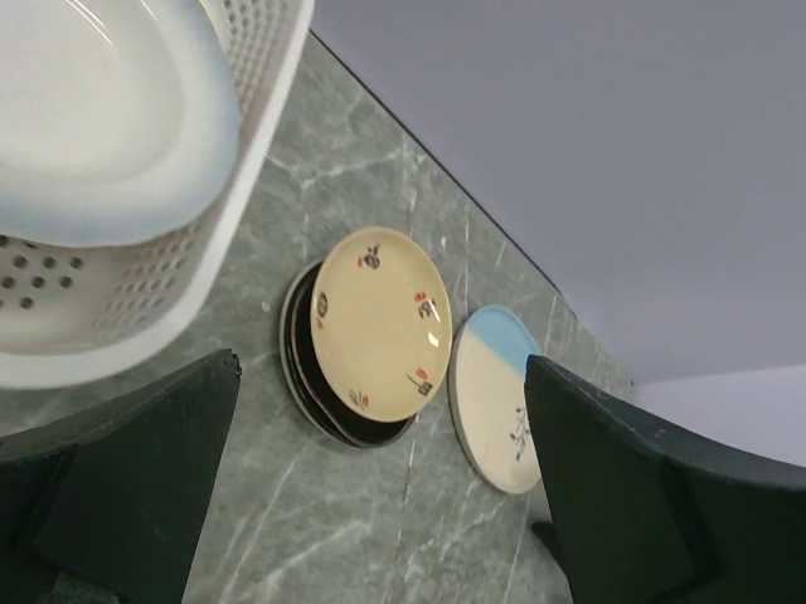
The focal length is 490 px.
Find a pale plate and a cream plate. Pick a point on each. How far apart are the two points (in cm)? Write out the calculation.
Pale plate: at (382, 327), depth: about 40.6 cm
Cream plate: at (494, 346), depth: about 57.0 cm
Difference in the image plane: about 12.6 cm
Depth difference = 57.0 - 40.6 = 16.4 cm
Distance = sqrt(difference in the image plane^2 + depth difference^2) = sqrt(12.6^2 + 16.4^2) = 20.7 cm
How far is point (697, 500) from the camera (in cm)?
6.2
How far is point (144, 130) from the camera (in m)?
0.239
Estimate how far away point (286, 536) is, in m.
0.324
